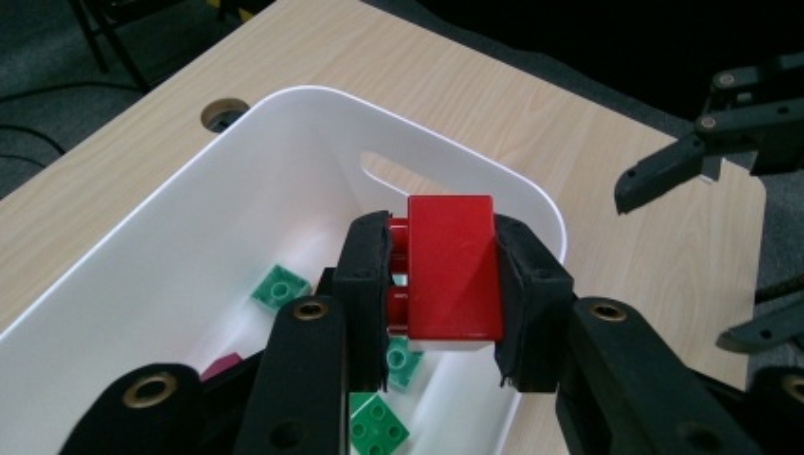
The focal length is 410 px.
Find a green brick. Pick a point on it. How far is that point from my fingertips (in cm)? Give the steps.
Where the fingertips would meet: at (436, 254), depth: about 11.4 cm
Green brick: at (283, 287), depth: about 30.3 cm
Forward = object depth - fingertip depth = 30.3 - 11.4 = 18.9 cm
Right of the fingertips: about -9.7 cm
Down from the fingertips: about 3.6 cm
Straight-line distance = sqrt(forward^2 + right^2 + down^2) = sqrt(18.9^2 + (-9.7)^2 + 3.6^2) = 21.5 cm
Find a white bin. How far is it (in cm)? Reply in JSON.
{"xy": [255, 209], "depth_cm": 26.8}
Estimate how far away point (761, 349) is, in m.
0.141
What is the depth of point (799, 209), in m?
1.268
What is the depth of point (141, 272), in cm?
20.4
